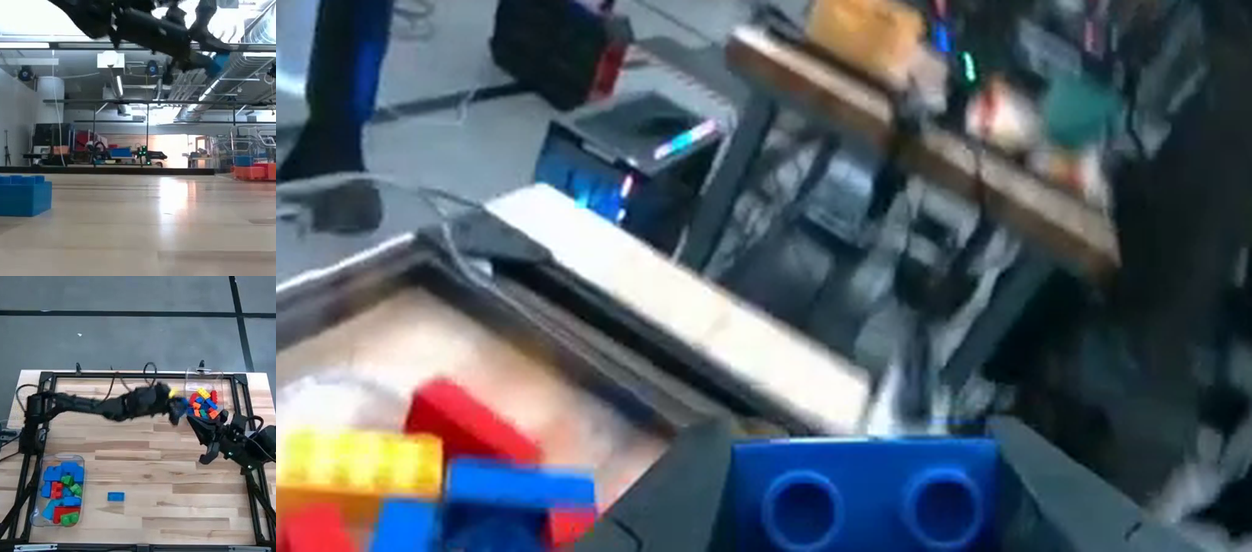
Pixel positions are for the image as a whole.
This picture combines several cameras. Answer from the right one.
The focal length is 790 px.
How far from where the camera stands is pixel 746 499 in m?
0.09

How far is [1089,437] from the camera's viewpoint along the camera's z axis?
0.37 m

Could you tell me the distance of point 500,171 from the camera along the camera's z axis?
8.037 feet

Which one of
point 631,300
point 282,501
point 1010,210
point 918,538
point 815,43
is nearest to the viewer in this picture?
point 918,538

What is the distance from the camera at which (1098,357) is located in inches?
15.00

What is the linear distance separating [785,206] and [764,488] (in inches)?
97.76

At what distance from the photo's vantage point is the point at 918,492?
0.09 m

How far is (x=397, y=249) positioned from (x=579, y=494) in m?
0.21

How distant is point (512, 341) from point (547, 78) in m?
2.76

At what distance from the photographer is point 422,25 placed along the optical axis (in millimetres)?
3140

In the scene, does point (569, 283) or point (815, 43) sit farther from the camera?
point (815, 43)

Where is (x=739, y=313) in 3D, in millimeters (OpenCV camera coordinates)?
(-18, 29, 603)

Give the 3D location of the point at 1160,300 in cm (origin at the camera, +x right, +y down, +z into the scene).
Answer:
(18.9, 1.2, 37.4)

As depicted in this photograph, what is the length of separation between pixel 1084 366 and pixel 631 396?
0.812ft

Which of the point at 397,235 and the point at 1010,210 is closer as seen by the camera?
the point at 397,235

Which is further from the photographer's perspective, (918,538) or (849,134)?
(849,134)

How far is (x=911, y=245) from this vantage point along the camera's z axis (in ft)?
8.83

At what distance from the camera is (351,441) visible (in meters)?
0.33

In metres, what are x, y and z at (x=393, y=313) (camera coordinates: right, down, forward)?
(-0.209, 0.021, 0.451)

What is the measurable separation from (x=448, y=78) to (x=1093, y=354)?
2850mm

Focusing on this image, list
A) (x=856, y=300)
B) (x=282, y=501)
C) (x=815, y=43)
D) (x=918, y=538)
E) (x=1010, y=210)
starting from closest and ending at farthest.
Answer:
1. (x=918, y=538)
2. (x=282, y=501)
3. (x=1010, y=210)
4. (x=815, y=43)
5. (x=856, y=300)

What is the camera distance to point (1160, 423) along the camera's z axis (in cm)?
36.4

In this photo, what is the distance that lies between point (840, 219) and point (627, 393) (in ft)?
7.22
